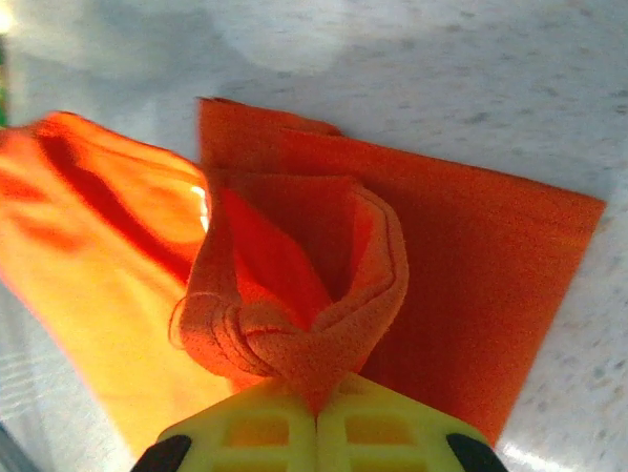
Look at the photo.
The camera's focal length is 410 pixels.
Estimate the true distance between the point at column 463, row 135 and the point at column 74, row 105. Roughly is fine.
37 cm
Of the point at column 13, row 73 and the point at column 463, row 135, which is a longer way from the camera?
the point at column 13, row 73
What's the range from the camera to the point at column 262, row 63? Roughly is fine.
23 cm
the point at column 273, row 223 or the point at column 74, row 105 nearer to camera
the point at column 273, row 223
Which one is closer to the lens, the point at column 540, row 387 or the point at column 2, row 382, in this image?
the point at column 540, row 387
Distance of the point at column 273, row 223 relative to the point at column 262, row 63? Roughly is fine.
9 cm
